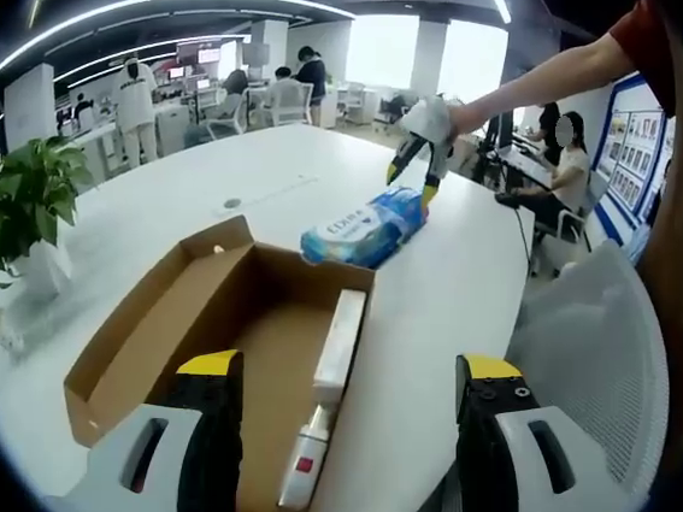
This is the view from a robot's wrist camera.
From the camera's viewpoint, the closer of the open shoe box at (x=236, y=331) and the spot at (x=440, y=129) is the open shoe box at (x=236, y=331).
From the camera's viewpoint, the closer of the spot at (x=439, y=45) and the spot at (x=222, y=306) is the spot at (x=222, y=306).
From the camera's viewpoint, the closer of the spot at (x=418, y=223) and the spot at (x=387, y=105) is the spot at (x=418, y=223).
From the camera's viewpoint, the closer of the spot at (x=345, y=139) and the spot at (x=353, y=45) is the spot at (x=345, y=139).
The distance from the spot at (x=387, y=105) to the open shoe box at (x=236, y=331) is 497.7 cm.
The spot at (x=345, y=139) lies at a distance from the spot at (x=222, y=306) of about 94.9 cm.
